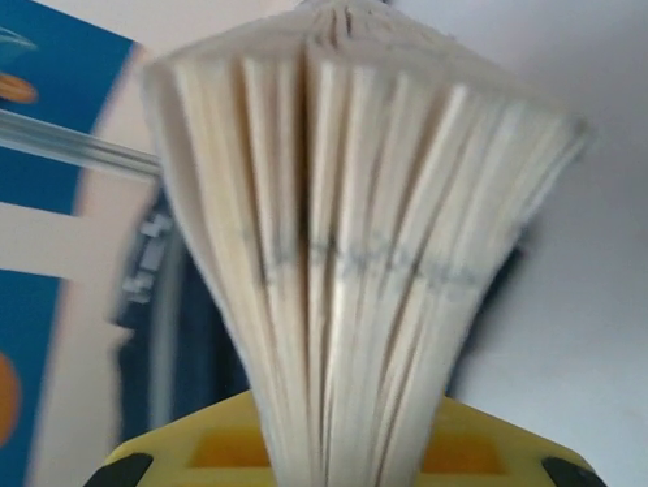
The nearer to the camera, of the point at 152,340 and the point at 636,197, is the point at 636,197.
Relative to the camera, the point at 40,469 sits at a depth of twenty-seven inches.
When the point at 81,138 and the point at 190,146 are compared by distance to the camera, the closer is the point at 190,146.
